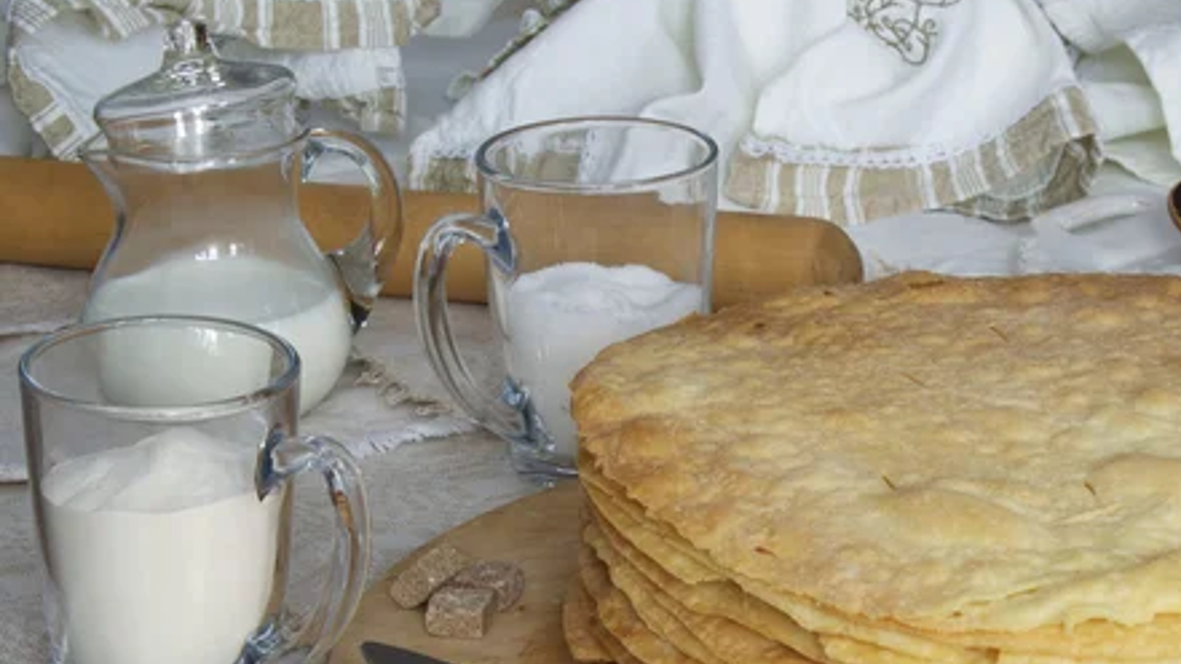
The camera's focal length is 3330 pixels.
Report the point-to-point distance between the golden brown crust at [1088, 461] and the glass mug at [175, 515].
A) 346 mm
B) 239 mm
B) 239 mm
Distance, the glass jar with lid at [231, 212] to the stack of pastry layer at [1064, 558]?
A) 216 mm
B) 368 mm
B) 368 mm
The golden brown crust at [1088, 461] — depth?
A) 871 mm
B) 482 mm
A) 871 mm
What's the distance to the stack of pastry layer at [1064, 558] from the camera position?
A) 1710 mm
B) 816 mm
B) 816 mm
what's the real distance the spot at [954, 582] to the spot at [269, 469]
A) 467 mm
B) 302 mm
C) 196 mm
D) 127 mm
C) 196 mm
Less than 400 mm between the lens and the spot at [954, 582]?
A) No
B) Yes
A) No
